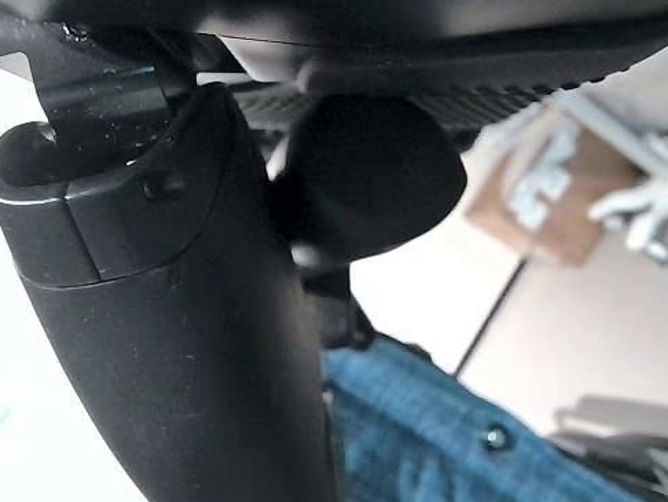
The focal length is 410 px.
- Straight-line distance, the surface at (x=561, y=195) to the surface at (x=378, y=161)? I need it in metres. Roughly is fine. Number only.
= 1.36
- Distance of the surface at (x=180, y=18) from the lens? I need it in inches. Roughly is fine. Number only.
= 2
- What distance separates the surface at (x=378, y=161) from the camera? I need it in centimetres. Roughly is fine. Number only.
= 8
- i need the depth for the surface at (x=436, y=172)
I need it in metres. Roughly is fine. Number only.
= 0.08
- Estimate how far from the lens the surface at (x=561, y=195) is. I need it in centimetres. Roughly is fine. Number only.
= 125
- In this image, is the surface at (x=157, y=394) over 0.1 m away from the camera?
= No.
